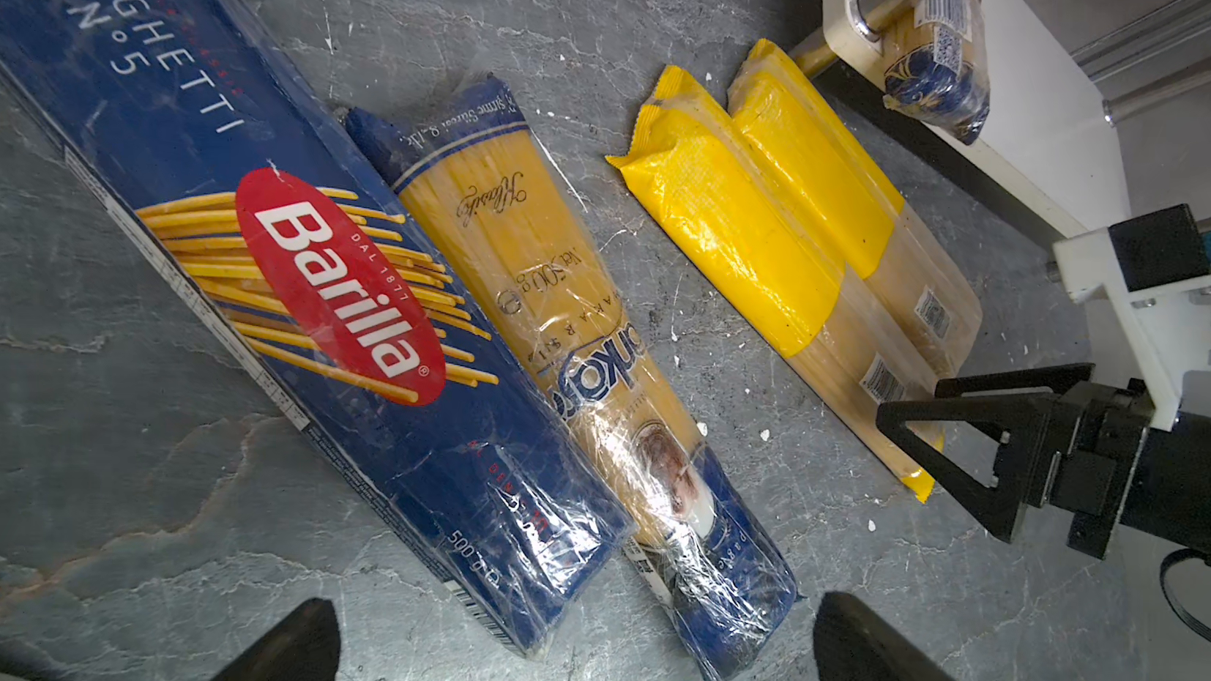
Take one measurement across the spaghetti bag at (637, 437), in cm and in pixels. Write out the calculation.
True span ≈ 25.1 cm
Edges: (434, 119), (766, 638)
Apparent span = sqrt((766 - 434)^2 + (638 - 119)^2) = 616 px
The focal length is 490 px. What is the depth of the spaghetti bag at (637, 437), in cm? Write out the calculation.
Depth = focal length * true span / apparent span = 490 * 25.1 / 616 = 20.0 cm
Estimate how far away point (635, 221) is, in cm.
27.4
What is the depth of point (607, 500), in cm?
18.8
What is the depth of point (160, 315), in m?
0.166
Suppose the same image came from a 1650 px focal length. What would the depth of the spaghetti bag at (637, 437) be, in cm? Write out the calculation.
Depth = focal length * true span / apparent span = 1650 * 25.1 / 616 = 67.2 cm
